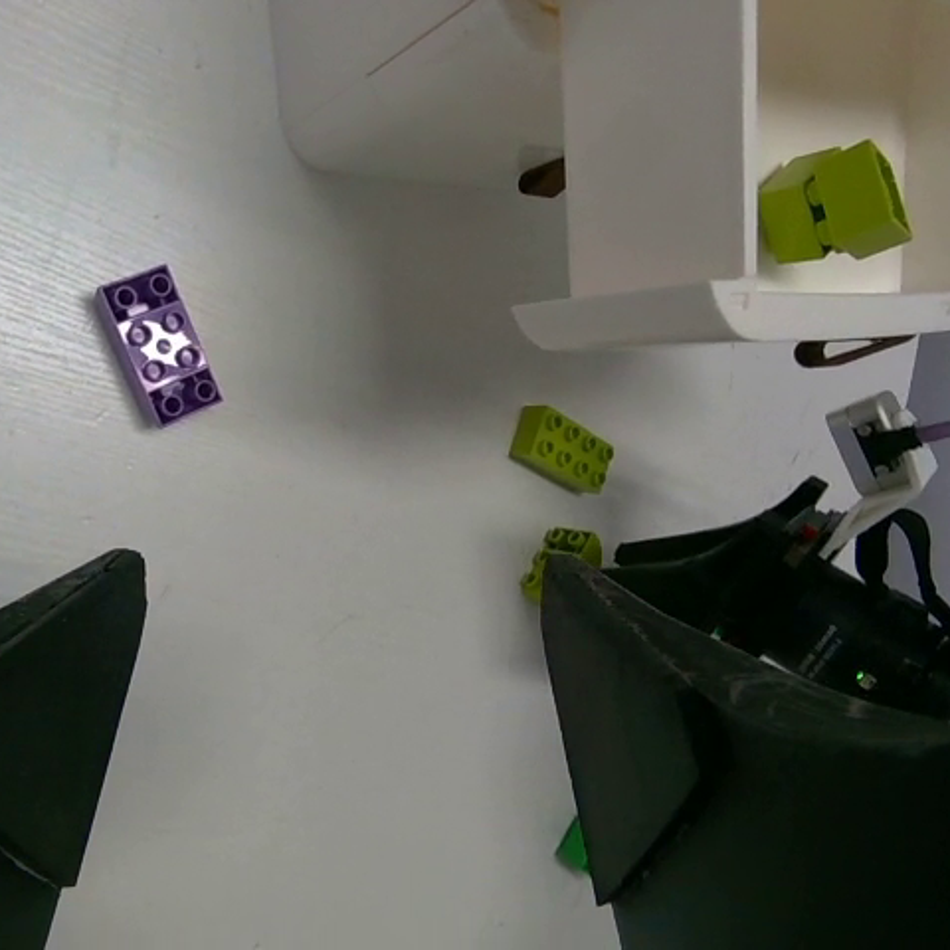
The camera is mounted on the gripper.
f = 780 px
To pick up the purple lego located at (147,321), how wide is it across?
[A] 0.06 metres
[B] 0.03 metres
[B]
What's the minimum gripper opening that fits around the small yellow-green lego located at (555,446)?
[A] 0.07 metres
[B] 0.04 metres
[B]
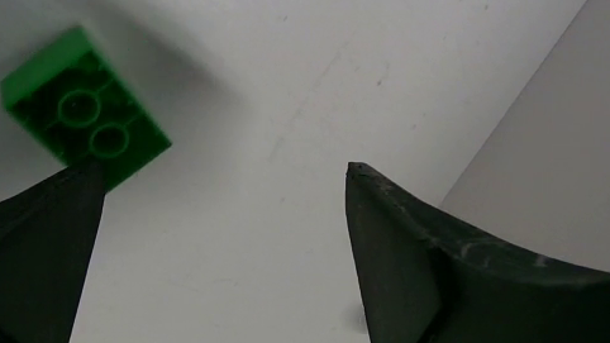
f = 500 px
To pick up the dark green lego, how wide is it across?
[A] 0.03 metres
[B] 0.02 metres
[A]
